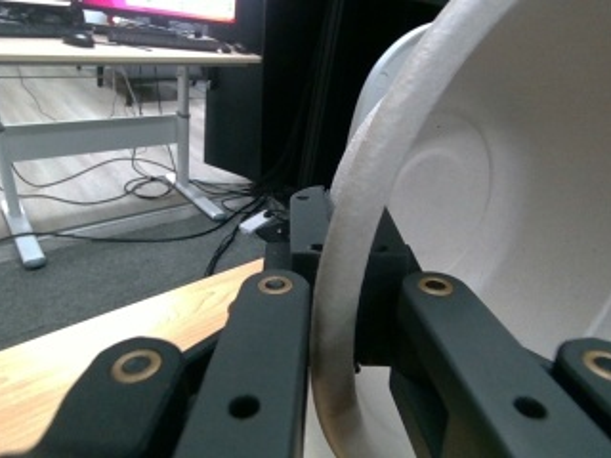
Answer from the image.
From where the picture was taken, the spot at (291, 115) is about 1.81 m away.
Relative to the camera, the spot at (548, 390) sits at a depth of 0.05 m.
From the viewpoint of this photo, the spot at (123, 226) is 1.77 m away.
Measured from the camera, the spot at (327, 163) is 1.71 m away.
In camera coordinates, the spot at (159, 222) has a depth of 1.84 m.
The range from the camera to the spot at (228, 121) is 1.96 m.
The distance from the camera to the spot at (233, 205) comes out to 2.07 m.
